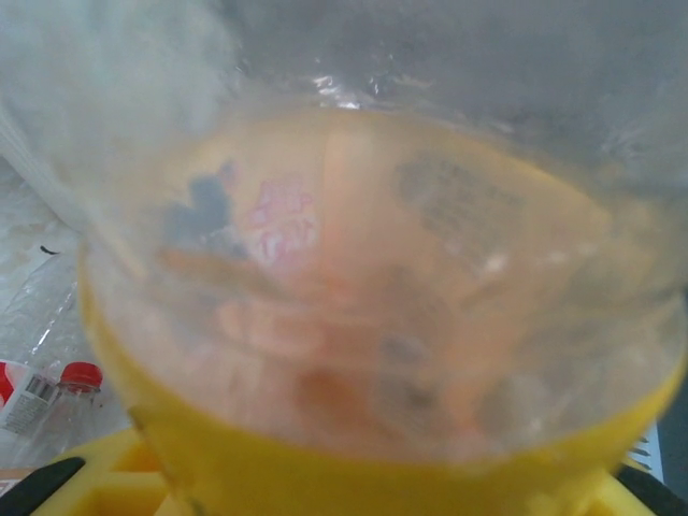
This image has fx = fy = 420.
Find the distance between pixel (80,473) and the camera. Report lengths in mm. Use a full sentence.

In this image, the depth of pixel (80,473) is roughly 64 millimeters.

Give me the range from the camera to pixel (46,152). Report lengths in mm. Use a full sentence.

The scene depth at pixel (46,152) is 371 millimeters.

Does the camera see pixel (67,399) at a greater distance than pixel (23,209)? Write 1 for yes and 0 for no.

0

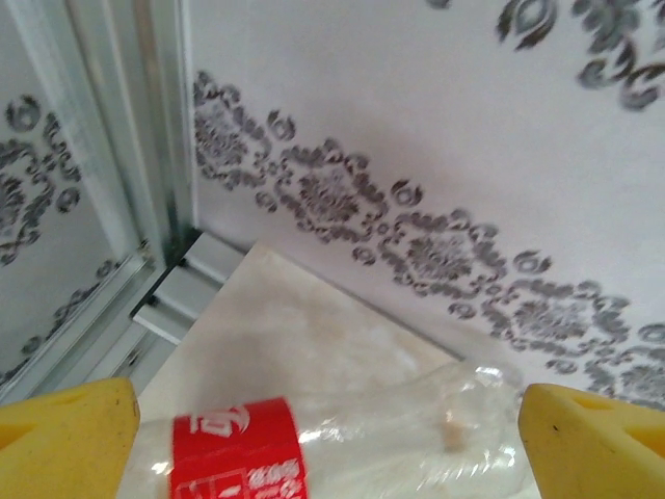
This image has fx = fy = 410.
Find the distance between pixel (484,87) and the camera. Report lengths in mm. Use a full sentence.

In this image, the depth of pixel (484,87) is roughly 122 millimeters.

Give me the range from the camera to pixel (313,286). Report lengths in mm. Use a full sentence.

The scene depth at pixel (313,286) is 248 millimeters.

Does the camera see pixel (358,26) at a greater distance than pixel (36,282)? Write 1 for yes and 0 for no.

0

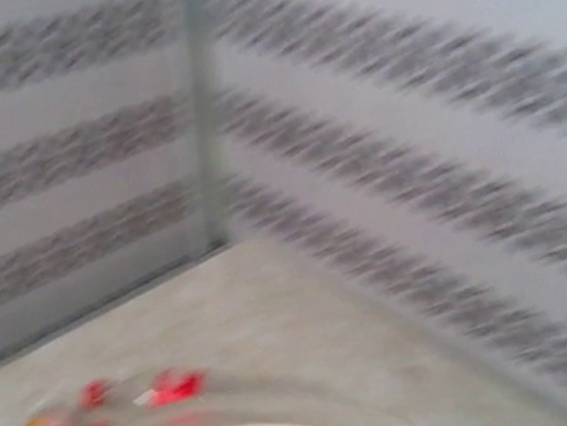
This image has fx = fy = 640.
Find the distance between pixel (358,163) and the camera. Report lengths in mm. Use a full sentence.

In this image, the depth of pixel (358,163) is roughly 773 millimeters.

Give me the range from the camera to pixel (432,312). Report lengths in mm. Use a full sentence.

The scene depth at pixel (432,312) is 772 millimeters.

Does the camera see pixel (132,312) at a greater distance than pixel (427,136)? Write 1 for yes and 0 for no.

1

